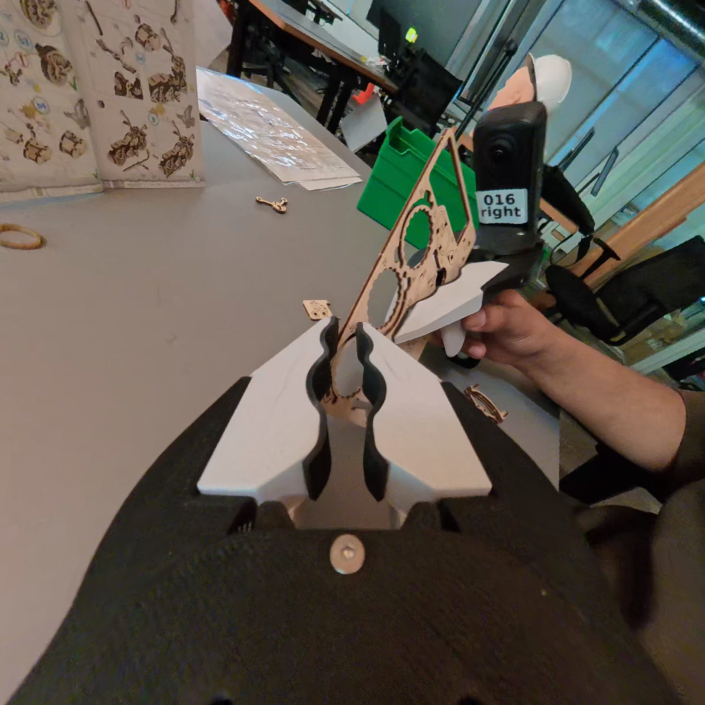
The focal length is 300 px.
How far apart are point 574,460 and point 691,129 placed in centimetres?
566.7

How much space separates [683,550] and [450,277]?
270 mm

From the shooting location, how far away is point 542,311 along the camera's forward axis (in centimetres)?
229.0

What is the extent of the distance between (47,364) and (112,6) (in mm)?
231

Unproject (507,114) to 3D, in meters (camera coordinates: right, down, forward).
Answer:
(0.104, -0.159, 0.198)

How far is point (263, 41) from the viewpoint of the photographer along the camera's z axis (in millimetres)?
2999

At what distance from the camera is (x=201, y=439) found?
0.07m

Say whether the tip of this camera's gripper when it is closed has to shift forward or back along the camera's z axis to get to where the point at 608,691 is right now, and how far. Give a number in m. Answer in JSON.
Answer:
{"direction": "back", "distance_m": 0.115}

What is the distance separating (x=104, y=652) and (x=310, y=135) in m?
0.67

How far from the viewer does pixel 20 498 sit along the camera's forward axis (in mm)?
115

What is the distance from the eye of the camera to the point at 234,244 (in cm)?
26.4

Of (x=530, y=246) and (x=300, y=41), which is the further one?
(x=300, y=41)

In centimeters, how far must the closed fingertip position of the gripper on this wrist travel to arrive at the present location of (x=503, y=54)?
130.3

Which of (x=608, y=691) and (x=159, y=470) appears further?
(x=159, y=470)

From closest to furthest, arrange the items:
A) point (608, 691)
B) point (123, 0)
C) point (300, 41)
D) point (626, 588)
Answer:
1. point (608, 691)
2. point (123, 0)
3. point (626, 588)
4. point (300, 41)

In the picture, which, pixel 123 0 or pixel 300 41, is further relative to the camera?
pixel 300 41

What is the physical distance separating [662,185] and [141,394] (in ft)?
21.64

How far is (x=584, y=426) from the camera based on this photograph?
0.33m

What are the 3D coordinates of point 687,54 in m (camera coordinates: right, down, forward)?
(4.567, -4.056, 4.032)

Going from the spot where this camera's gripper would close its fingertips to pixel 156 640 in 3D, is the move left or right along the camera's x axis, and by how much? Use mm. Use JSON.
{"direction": "left", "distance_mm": 27}

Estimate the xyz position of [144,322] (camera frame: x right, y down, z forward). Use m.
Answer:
(-0.127, -0.018, 0.181)

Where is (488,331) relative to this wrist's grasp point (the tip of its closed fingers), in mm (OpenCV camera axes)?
(102, -2, 68)

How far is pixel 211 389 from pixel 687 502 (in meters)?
0.38

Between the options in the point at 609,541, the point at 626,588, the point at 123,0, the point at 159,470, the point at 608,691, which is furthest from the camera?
the point at 609,541

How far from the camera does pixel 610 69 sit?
4.64 m

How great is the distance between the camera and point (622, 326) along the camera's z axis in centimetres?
178.9

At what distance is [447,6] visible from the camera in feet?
13.99
